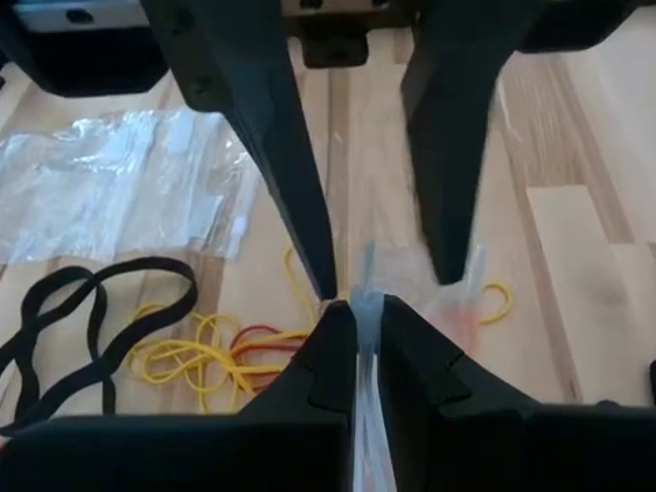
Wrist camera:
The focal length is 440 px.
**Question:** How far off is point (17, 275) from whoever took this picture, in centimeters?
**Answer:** 33.5 cm

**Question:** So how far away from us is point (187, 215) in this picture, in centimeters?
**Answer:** 34.8 cm

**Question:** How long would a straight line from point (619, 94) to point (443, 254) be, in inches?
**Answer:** 14.8 in

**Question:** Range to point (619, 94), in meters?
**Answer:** 0.376 m

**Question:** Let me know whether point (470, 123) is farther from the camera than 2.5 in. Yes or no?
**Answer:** yes

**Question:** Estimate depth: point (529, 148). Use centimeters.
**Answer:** 35.3 cm

